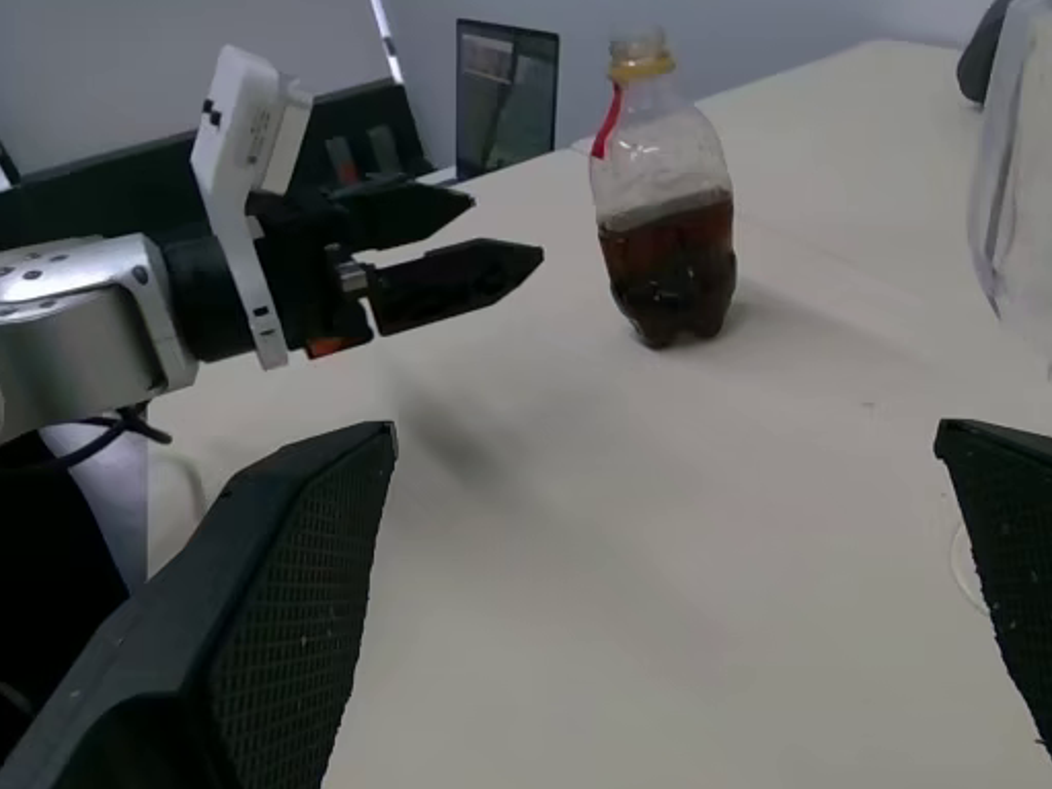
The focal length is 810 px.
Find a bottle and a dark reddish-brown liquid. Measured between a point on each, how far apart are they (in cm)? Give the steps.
Bottle: pixel (662, 185), depth ~ 38.0 cm
Dark reddish-brown liquid: pixel (670, 266), depth ~ 39.4 cm
Gap across the image ~ 3.6 cm
Depth gap = 39.4 - 38.0 = 1.4 cm
Total distance = sqrt(gap across the image**2 + depth gap**2) = sqrt(3.6**2 + 1.4**2) = 3.9 cm
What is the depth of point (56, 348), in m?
0.284
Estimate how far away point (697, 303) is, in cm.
40.7
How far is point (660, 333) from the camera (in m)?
0.417
